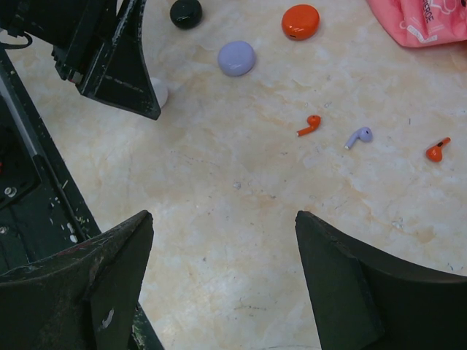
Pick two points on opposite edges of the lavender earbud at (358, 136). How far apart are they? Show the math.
Actual size ≈ 2.6 cm
Endpoints: (348, 140), (371, 132)
Apparent size = √((371 − 348)² + (140 − 132)²) = 24 px
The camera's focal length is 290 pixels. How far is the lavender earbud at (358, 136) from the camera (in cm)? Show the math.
Distance = focal length × actual size ÷ apparent size = 290 × 2.6 ÷ 24 = 31.4 cm
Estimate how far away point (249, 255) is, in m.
0.304
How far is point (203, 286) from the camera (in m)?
0.302
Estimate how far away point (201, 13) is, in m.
0.421
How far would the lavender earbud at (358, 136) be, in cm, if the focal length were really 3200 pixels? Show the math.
Distance = focal length × actual size ÷ apparent size = 3200 × 2.6 ÷ 24 = 346.7 cm
